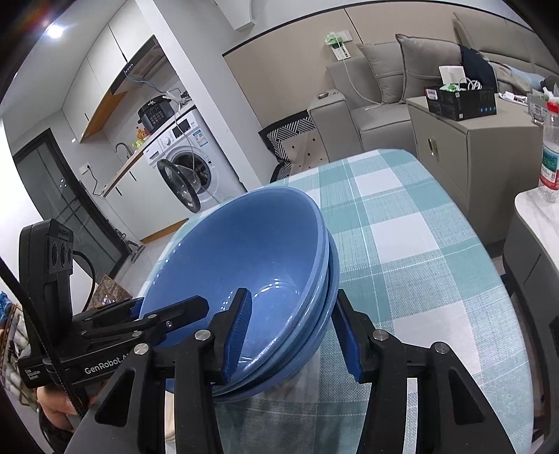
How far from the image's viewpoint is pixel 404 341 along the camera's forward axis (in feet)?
0.526

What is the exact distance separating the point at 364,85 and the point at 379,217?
1.409 metres

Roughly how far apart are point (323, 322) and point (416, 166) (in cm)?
37.7

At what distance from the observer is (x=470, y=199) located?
1.250 feet

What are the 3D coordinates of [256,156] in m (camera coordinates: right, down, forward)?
(-0.237, -0.618, 1.469)

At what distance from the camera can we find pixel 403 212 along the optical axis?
27.7cm

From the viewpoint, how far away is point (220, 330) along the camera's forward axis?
0.272ft

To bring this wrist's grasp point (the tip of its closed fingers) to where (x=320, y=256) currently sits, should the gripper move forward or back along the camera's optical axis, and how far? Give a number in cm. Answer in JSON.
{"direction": "back", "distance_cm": 3.0}

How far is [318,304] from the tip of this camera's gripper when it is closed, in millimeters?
38

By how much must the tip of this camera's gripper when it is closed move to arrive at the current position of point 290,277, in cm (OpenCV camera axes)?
(0.0, -0.6, 5.3)

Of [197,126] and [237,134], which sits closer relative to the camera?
[197,126]

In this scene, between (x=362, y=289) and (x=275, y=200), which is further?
(x=362, y=289)

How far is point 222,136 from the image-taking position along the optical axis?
48.10 inches

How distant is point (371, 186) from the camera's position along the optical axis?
0.353m

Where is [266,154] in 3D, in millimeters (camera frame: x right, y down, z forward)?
(-186, -704, 1627)

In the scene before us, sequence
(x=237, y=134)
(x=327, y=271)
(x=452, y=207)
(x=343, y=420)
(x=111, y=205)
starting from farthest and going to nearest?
(x=111, y=205) > (x=237, y=134) > (x=452, y=207) > (x=343, y=420) > (x=327, y=271)

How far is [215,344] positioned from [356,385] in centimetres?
14.6

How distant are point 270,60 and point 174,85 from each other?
0.940 m

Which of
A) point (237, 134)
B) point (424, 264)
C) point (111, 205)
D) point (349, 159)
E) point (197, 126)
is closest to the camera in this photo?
point (424, 264)

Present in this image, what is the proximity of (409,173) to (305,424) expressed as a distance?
40.1 cm

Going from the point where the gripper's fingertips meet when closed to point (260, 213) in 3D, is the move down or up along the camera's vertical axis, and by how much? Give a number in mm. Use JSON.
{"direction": "up", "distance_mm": 62}

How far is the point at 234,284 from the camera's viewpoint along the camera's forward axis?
20.7cm

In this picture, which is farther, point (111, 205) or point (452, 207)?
point (111, 205)

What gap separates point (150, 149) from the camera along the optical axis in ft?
4.168

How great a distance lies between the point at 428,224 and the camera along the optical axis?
0.783 ft

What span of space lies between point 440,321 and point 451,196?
0.524 meters

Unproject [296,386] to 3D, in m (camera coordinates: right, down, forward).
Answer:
(0.007, 0.139, 0.173)
